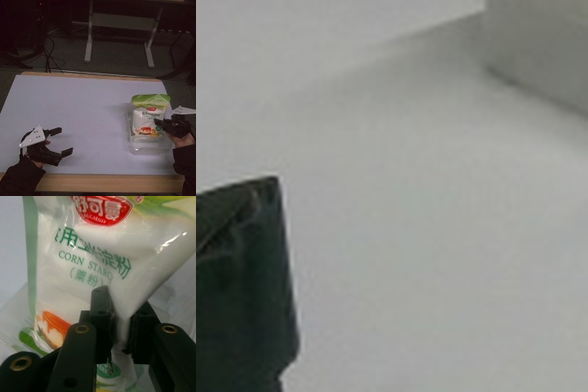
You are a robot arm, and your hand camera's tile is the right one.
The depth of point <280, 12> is 47.4 centimeters.
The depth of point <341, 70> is 41.8 centimeters.
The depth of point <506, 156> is 35.4 centimeters.
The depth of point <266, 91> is 39.3 centimeters.
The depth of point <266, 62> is 41.7 centimeters.
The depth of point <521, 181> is 33.8 centimeters.
